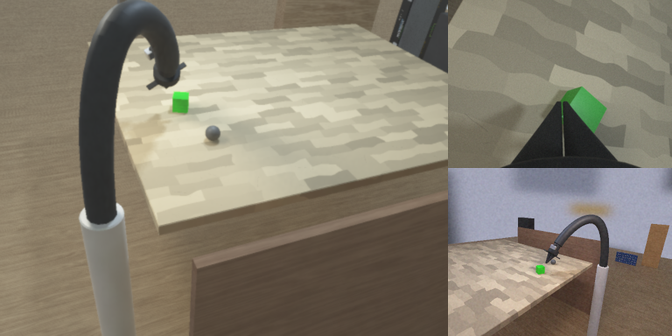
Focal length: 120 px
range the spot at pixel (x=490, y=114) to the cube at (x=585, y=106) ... 4.8 inches.
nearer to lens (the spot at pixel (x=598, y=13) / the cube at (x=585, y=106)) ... The cube at (x=585, y=106).
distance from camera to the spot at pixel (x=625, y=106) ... 9.4 inches.
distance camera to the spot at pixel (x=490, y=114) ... 6.2 inches.
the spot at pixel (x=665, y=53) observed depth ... 12.5 inches.
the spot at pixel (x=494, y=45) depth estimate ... 6.9 inches.
